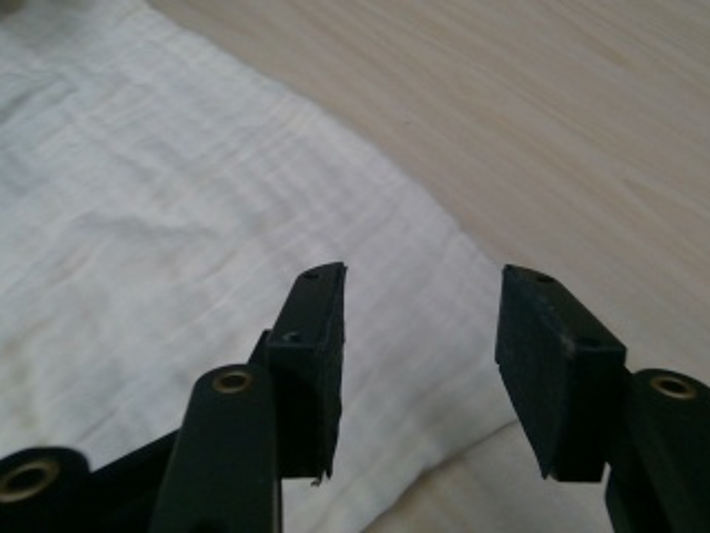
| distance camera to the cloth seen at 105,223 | 0.18 meters |
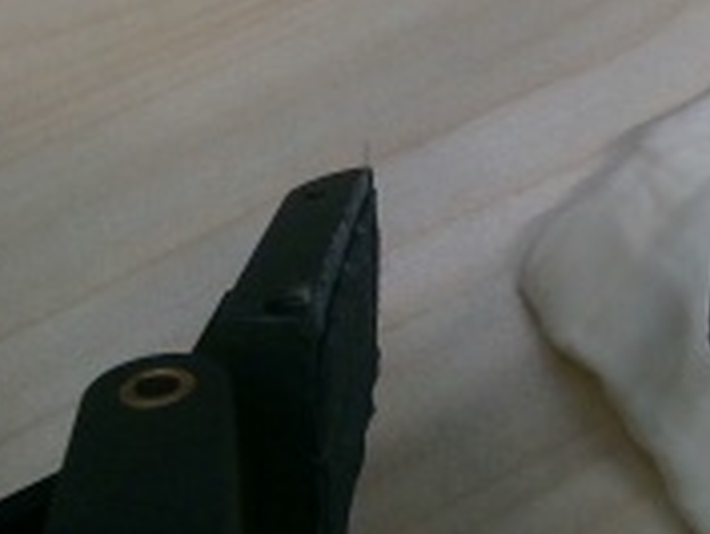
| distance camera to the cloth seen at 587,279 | 0.12 meters |
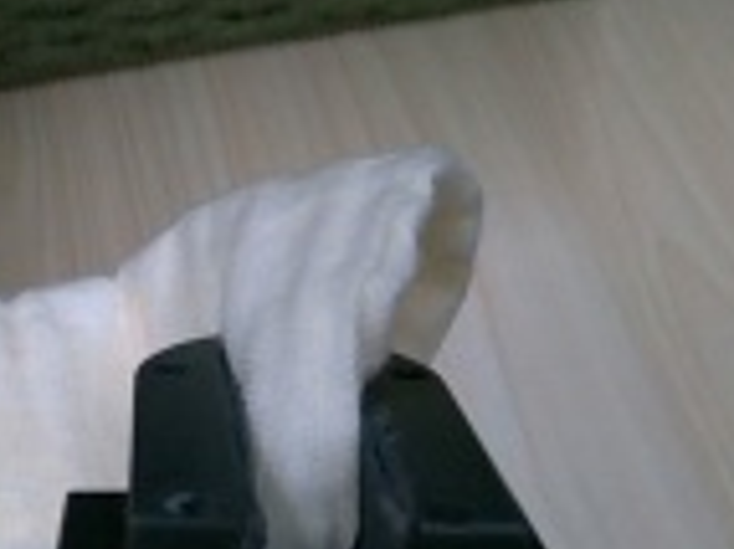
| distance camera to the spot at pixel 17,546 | 0.08 meters |
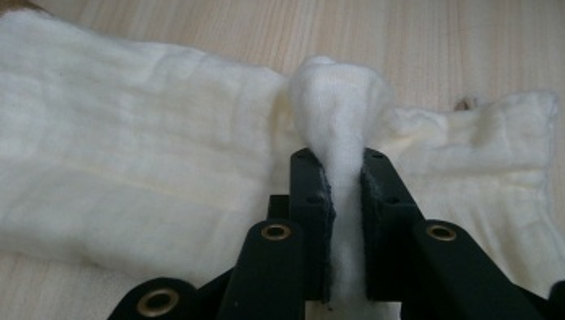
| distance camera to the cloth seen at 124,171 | 0.10 meters |
